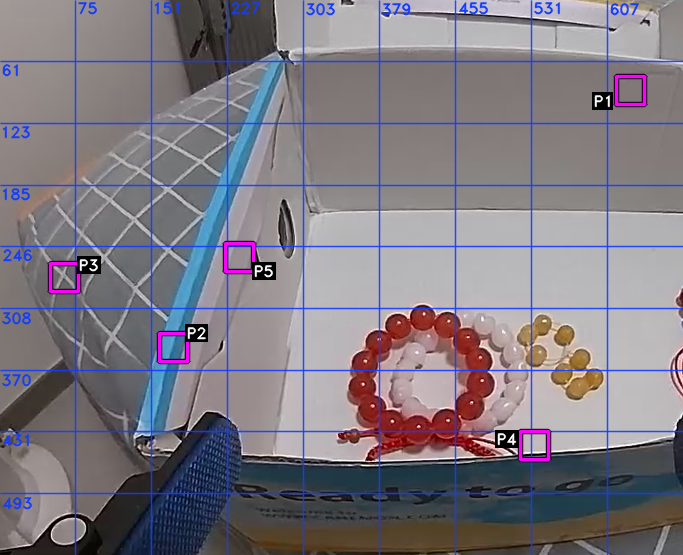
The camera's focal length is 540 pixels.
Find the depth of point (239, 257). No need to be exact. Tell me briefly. That's 220 millimetres.
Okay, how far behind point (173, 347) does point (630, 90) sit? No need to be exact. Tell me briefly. Close to 114 millimetres.
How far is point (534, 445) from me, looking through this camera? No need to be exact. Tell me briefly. 242 millimetres.
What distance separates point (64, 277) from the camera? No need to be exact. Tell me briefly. Around 395 millimetres.
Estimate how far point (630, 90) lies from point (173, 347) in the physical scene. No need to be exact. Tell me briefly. 286 millimetres or so.
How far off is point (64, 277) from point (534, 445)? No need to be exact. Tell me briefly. About 362 millimetres apart.
